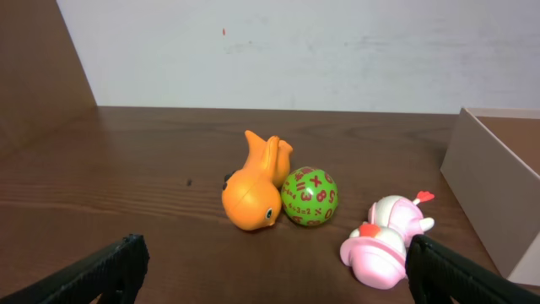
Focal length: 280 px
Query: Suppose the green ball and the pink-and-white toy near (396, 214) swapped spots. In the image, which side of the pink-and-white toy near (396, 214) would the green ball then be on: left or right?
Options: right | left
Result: right
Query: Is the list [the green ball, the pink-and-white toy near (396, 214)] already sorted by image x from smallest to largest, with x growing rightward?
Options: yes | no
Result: yes
